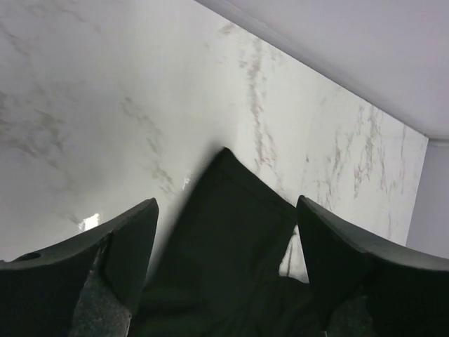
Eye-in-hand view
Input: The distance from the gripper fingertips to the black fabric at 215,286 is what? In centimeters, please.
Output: 11.2
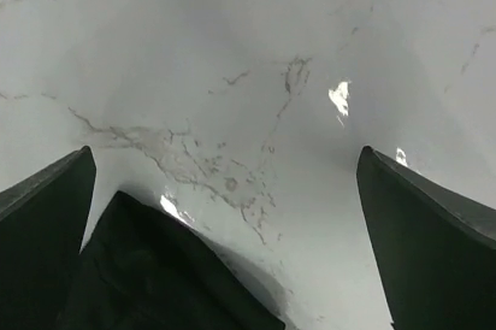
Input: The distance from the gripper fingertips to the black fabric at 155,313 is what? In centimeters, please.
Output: 6.6
